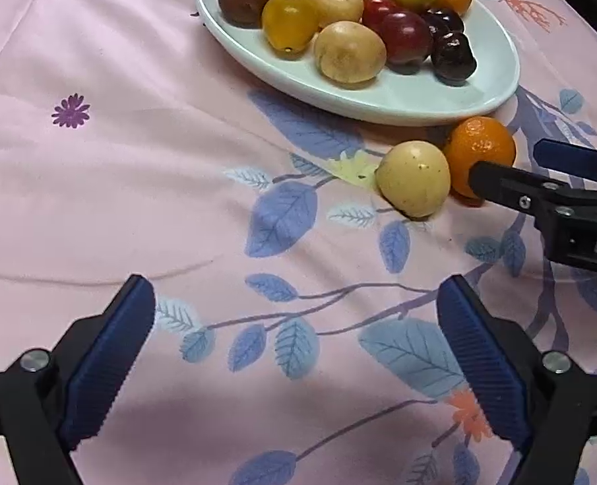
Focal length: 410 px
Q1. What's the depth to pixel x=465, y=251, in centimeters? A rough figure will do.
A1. 20 centimeters.

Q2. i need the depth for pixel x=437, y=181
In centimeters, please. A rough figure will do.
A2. 19 centimeters.

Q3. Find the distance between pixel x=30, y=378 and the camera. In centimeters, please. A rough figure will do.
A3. 7 centimeters.

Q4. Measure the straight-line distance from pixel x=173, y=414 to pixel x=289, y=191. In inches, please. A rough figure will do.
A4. 5 inches.

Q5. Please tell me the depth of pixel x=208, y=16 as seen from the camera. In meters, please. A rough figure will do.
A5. 0.21 meters.

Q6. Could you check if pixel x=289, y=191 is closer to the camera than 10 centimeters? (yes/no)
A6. No.

